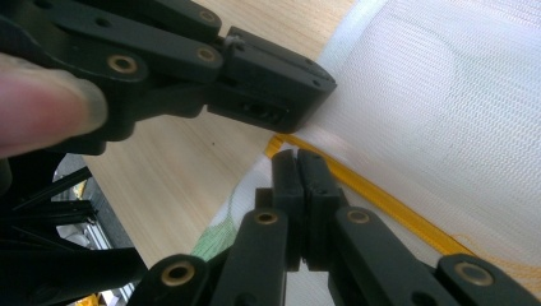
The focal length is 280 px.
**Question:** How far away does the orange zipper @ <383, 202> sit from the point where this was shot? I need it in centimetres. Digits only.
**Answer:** 9.9

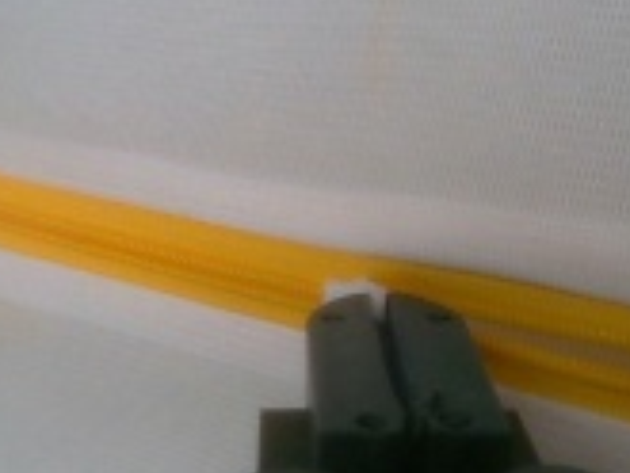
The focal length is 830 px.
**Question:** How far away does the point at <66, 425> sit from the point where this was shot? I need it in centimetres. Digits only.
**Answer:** 15.7

